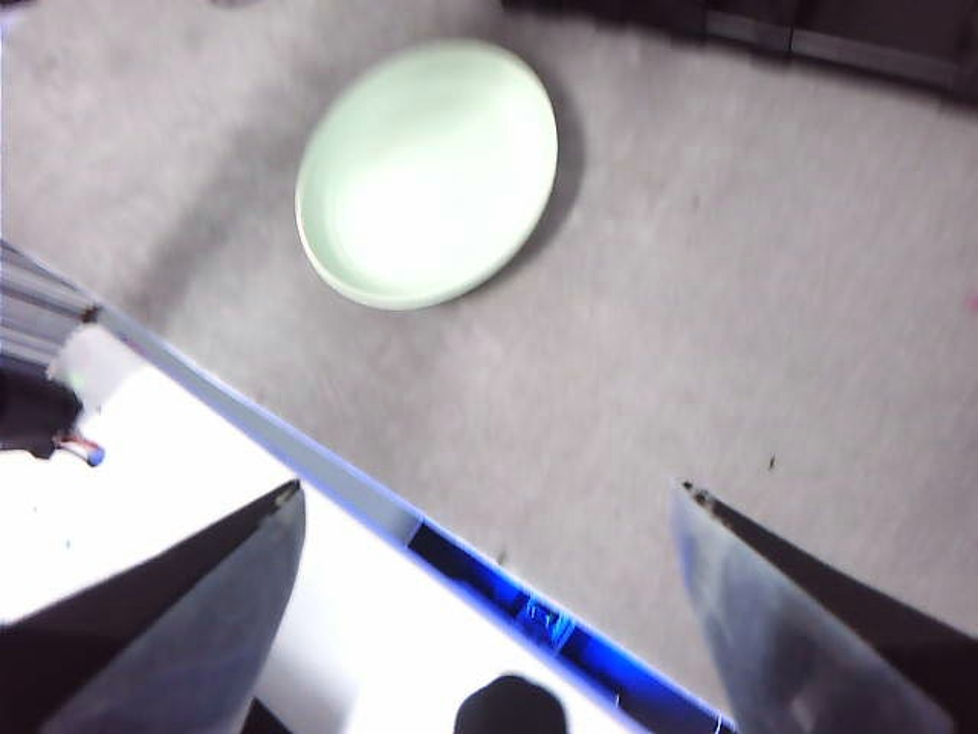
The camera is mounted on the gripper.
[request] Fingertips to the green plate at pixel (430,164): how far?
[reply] I'd put it at 412 mm.
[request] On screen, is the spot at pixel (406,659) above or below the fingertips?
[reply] The spot at pixel (406,659) appears below the fingertips in the photo.
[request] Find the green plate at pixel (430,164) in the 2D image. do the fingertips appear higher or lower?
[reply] The fingertips are lower in the 2D image.
